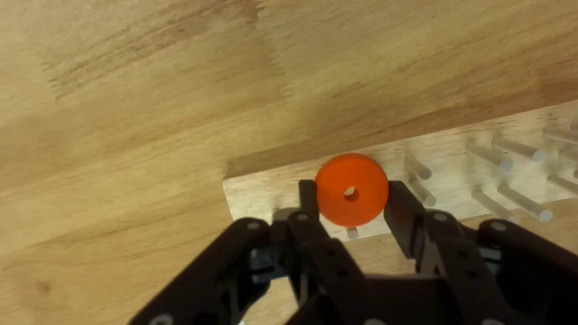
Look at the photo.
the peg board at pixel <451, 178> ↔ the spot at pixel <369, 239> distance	6.1 cm
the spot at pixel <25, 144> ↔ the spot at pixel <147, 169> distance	7.8 cm
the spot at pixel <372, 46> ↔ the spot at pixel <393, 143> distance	5.5 cm
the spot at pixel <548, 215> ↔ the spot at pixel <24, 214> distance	30.7 cm
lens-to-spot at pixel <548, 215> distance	15.9 cm
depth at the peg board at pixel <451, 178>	19.4 cm
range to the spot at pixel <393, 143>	18.8 cm
